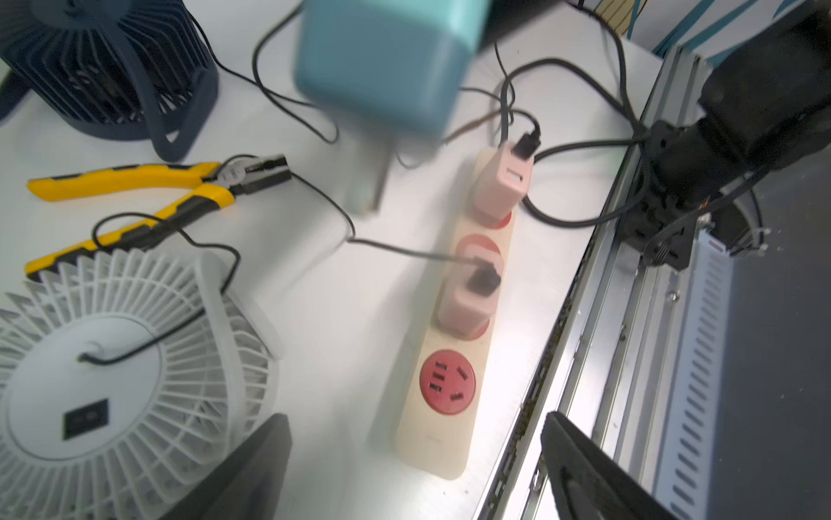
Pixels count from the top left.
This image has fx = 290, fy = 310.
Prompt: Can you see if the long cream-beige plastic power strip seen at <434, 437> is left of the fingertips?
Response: no

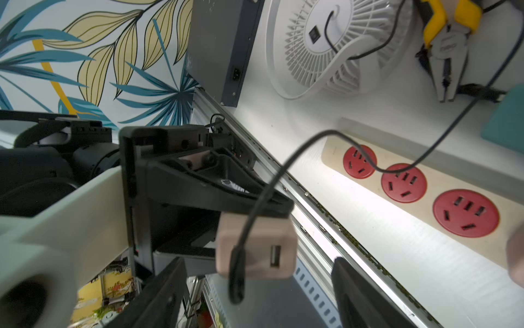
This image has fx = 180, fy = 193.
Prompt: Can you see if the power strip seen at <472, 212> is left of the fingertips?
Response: no

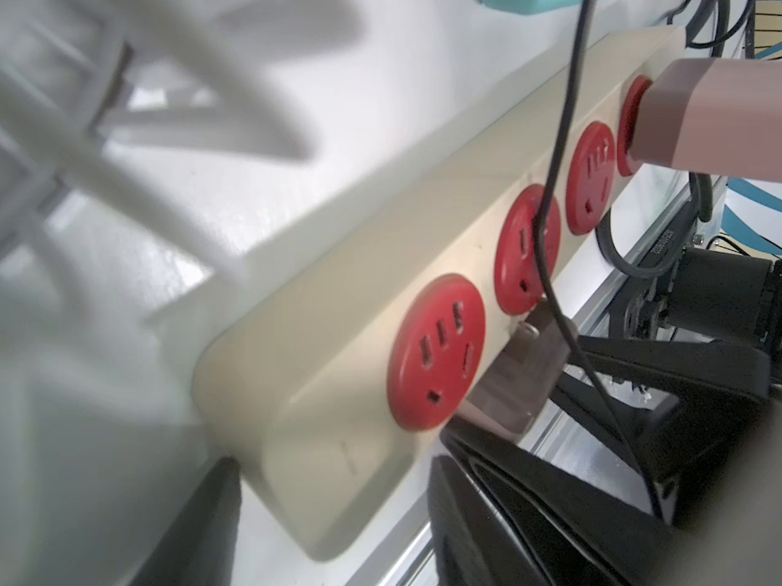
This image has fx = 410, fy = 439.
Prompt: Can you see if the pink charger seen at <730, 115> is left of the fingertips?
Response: no

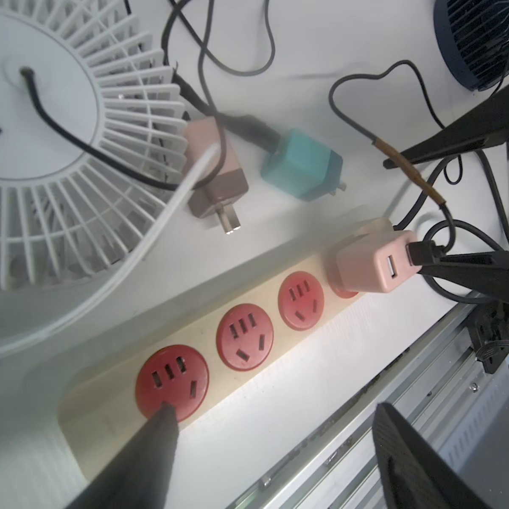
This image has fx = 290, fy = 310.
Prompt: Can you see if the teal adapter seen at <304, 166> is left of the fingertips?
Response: no

